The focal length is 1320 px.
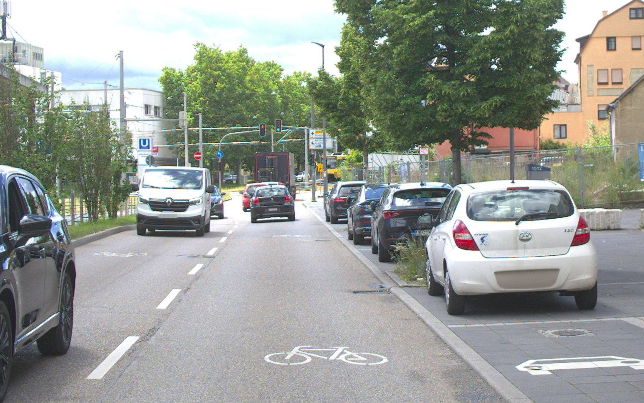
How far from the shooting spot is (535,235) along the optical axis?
47.6 ft

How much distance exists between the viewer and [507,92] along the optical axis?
798 inches

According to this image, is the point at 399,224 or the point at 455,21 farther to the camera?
the point at 399,224

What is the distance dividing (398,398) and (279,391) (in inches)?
35.5

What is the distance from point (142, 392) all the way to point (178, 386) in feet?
1.52

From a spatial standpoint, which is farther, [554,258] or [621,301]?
[621,301]

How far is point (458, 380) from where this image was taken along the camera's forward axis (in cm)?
1046

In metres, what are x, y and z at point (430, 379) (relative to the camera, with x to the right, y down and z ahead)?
(0.86, 1.39, 10.43)

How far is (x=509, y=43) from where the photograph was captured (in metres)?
18.6

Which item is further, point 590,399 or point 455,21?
point 455,21

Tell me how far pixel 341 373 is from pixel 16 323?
114 inches

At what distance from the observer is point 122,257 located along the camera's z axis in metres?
25.6

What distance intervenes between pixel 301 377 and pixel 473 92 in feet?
30.1

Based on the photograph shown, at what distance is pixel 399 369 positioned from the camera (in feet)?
36.4

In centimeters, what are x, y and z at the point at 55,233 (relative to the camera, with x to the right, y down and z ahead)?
(-204, 24, 1010)

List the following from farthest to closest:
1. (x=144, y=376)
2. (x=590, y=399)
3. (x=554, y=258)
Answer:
1. (x=554, y=258)
2. (x=144, y=376)
3. (x=590, y=399)

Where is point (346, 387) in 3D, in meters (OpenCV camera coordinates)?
(0.19, 1.42, 10.18)

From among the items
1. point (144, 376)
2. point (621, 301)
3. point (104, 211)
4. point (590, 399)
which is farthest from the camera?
point (104, 211)

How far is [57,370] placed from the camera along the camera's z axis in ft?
35.5

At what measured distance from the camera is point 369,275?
21738 mm

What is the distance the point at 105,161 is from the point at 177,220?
230 inches

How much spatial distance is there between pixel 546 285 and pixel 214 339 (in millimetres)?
3784

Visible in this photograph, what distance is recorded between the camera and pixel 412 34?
19.5m
